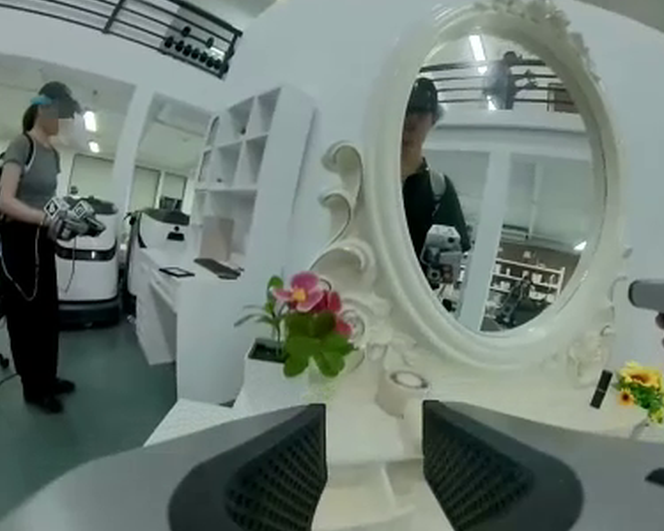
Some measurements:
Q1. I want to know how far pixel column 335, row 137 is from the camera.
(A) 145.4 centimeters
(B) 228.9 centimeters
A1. A

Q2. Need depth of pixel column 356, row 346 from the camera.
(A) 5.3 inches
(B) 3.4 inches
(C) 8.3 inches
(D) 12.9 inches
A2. D

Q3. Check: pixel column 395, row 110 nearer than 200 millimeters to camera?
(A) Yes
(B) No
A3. B

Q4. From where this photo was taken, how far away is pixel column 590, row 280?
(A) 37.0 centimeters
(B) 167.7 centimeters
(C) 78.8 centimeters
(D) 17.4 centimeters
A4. A

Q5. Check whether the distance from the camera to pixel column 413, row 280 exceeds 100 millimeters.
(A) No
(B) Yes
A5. B

